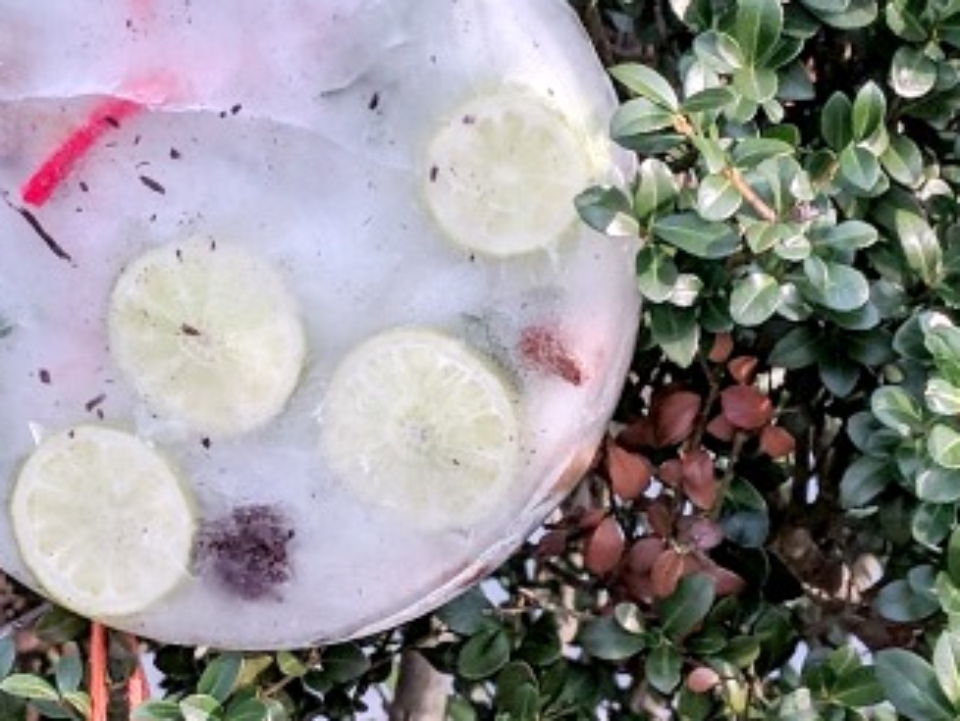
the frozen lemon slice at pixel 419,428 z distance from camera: 790 millimetres
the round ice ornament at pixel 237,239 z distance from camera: 789 millimetres
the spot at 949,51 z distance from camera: 847 millimetres
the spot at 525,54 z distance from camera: 788 millimetres
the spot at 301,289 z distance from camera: 788 millimetres
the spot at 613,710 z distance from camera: 935 millimetres
